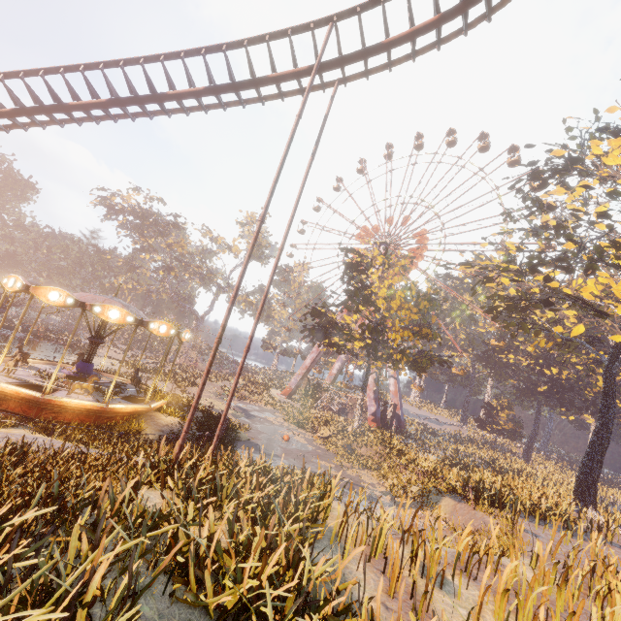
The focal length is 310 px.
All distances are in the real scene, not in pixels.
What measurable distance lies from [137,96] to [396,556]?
18.3 meters

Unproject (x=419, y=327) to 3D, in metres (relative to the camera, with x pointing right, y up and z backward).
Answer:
(10.01, -1.56, -28.48)

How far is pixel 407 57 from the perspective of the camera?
12.5m

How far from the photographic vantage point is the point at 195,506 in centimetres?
661

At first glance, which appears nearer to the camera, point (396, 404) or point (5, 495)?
point (5, 495)

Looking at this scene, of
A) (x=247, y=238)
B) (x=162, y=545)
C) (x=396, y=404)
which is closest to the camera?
(x=162, y=545)

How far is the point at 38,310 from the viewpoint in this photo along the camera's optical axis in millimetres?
51562

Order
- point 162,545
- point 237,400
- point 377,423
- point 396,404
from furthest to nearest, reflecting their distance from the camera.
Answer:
point 396,404 > point 377,423 > point 237,400 > point 162,545

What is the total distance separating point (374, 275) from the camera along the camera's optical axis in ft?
99.0

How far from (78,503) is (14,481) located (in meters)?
1.33

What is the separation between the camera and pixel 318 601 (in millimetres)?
4375

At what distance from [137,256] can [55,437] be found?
75.0 metres

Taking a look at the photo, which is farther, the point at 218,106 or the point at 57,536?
the point at 218,106

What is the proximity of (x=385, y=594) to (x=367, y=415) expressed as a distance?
120ft

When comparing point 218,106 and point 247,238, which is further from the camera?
point 247,238

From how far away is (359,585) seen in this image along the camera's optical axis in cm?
466

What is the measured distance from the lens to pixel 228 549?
5.41 metres

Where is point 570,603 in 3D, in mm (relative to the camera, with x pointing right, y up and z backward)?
(5234, -5900, -6262)

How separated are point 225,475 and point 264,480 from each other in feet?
3.74

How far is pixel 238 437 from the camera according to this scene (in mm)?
19625

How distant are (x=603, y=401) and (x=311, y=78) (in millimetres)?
27791

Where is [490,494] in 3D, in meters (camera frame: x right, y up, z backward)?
(8.94, -9.14, -15.43)

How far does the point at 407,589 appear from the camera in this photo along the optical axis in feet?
21.5
